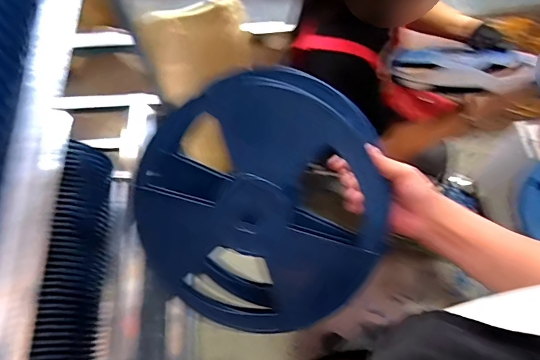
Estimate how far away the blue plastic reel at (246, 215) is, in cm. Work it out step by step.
Edge pixels: (265, 68), (264, 334)
Physical size ~ 34.8 cm
Apparent size = sqrt((265 - 264)**2 + (334 - 68)**2) = 266 px
Focal length ~ 390 px
Distance from the camera = focal length * physical size / apparent size = 390 * 34.8 / 266 = 51.0 cm
